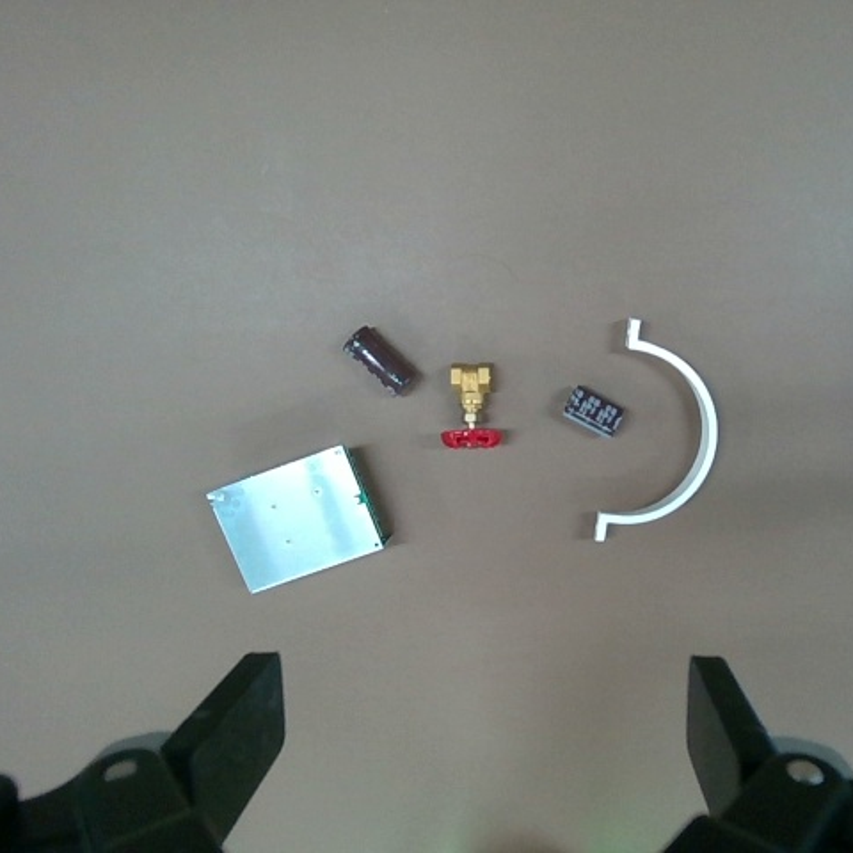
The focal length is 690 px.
Q1. Is the metal plate near (295,519) narrow enough to grasp if the fingers open to 0.064 m? Answer in JSON.
A1. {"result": false}

Q2. Up or down in the image: which way must the metal plate near (295,519) move to reach the dark brown cylindrical capacitor? Answer in JSON.
A2. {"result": "up"}

